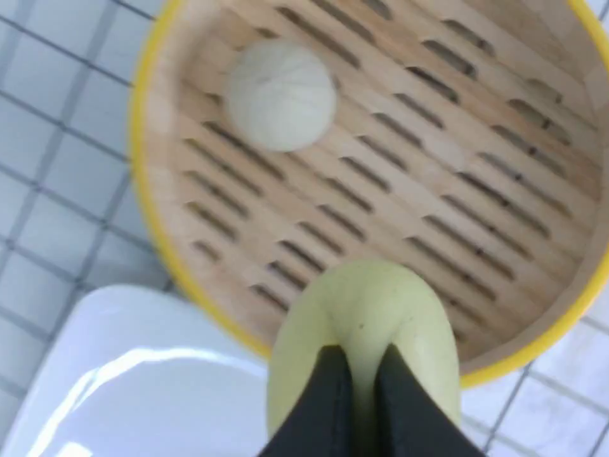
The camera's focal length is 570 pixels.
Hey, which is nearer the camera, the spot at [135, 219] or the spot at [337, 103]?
the spot at [337, 103]

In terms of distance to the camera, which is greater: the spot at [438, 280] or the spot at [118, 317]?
the spot at [118, 317]

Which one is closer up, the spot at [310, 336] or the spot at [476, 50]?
the spot at [310, 336]

